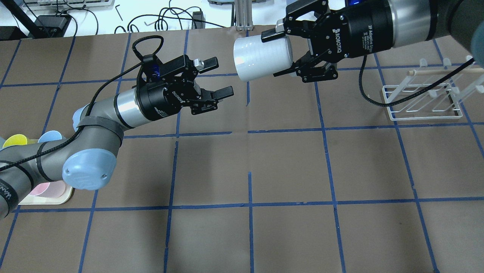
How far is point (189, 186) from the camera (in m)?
0.822
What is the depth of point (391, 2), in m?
0.350
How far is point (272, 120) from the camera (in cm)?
89.9
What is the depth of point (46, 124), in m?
0.944
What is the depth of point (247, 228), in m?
0.759
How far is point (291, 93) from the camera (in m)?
0.938
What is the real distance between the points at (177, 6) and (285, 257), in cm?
116.5
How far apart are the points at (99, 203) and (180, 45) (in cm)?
64.6
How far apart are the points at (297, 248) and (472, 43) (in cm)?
61.3
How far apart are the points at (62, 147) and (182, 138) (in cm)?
44.9
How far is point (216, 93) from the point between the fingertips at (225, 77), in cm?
5.7
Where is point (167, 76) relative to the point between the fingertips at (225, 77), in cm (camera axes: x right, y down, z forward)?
-9.8, 0.9, -5.0
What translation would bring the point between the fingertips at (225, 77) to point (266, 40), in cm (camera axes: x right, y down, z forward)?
7.1, -3.4, -10.6
